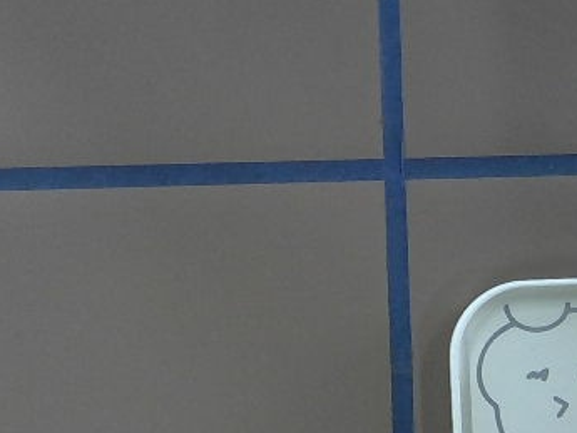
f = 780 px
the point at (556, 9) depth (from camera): 14.2 in.
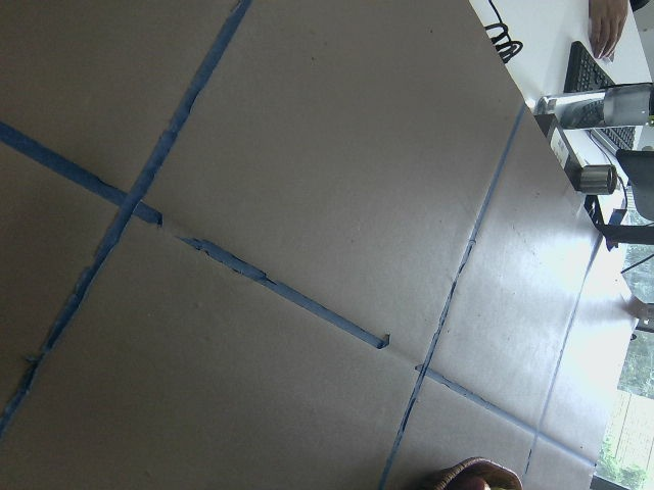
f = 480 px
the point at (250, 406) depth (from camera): 15.7 in.
